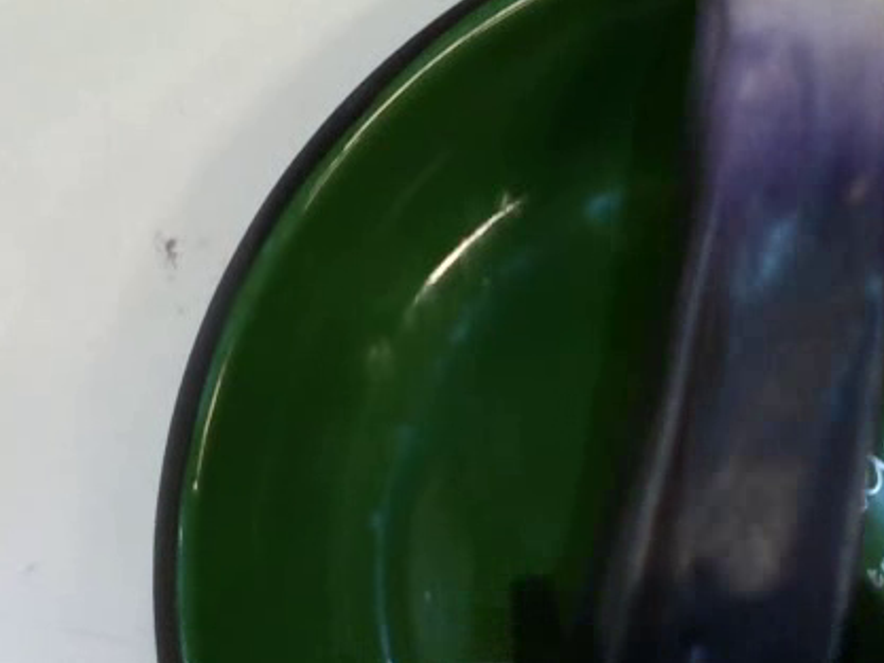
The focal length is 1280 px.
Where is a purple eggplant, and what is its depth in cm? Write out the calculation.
Pixel: (764, 337)
Edges: (671, 349), (883, 384)
Apparent size = √((883 - 671)² + (384 - 349)²) = 215 px
True size ≈ 2.9 cm
Depth = focal length × true size / apparent size = 1280 × 2.9 / 215 = 17.3 cm
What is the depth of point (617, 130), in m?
0.232
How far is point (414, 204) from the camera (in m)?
0.227
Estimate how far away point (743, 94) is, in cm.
18.5
